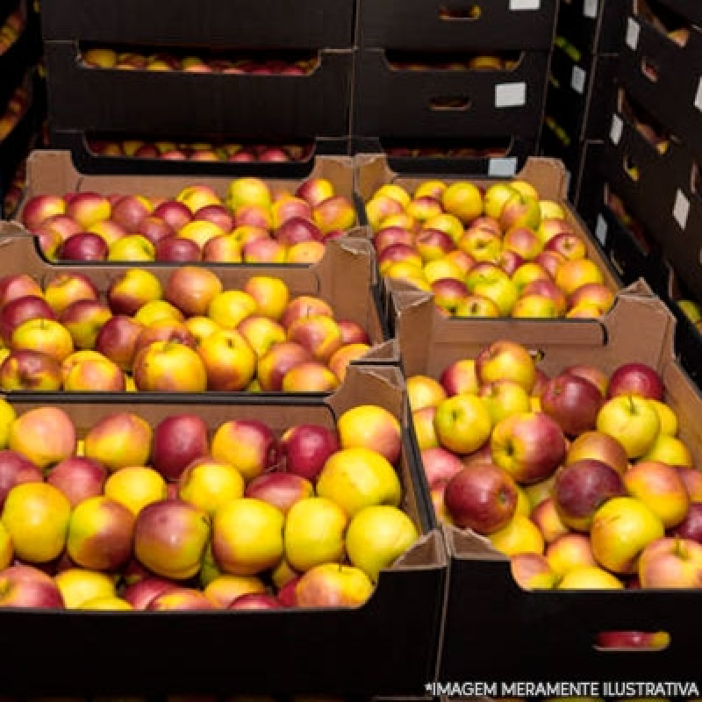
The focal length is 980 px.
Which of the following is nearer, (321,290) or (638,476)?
(638,476)

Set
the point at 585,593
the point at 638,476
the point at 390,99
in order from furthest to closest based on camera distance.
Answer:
1. the point at 390,99
2. the point at 638,476
3. the point at 585,593

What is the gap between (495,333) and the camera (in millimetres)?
1921

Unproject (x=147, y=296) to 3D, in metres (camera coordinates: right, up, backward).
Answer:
(-0.41, 0.11, -1.98)

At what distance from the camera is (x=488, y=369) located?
183 cm

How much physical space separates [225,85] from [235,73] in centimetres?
5

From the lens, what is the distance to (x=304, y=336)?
6.16 ft

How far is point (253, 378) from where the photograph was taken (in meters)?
1.86

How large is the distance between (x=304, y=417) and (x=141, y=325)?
44 centimetres

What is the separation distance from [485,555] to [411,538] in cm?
17

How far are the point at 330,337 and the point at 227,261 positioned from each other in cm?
41

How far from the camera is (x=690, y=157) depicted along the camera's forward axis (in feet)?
8.14

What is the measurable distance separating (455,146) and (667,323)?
1571 mm

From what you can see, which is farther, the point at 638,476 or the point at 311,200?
the point at 311,200

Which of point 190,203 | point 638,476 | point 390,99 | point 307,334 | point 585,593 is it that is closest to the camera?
point 585,593

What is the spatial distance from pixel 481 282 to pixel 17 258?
983 mm

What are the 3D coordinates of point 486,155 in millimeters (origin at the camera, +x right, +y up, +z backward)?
(441, 635, -3193)

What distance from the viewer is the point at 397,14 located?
9.25ft

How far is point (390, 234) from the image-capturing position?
2363 mm

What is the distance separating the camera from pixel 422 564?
122 centimetres

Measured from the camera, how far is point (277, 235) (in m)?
2.30

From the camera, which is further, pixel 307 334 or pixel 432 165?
pixel 432 165

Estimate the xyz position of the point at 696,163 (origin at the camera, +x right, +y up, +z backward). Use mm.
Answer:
(864, 469, -2455)
